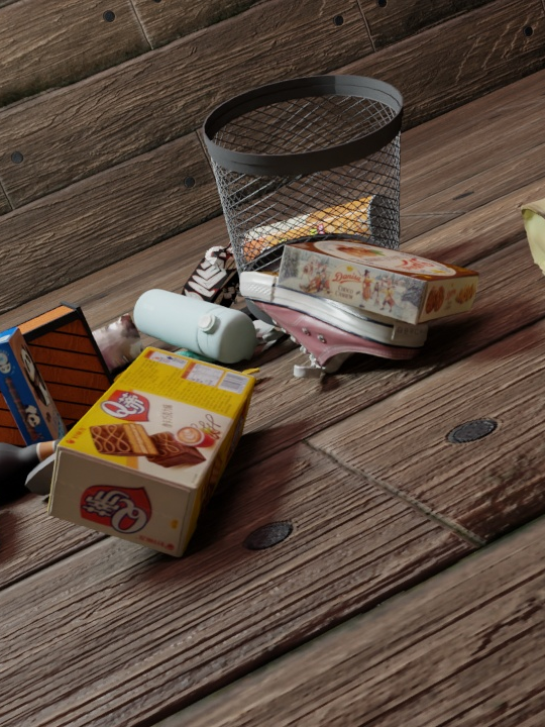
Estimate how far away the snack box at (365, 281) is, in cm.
88.3
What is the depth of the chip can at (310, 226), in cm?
128.0
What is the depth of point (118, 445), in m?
0.733
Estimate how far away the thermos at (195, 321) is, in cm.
117.0
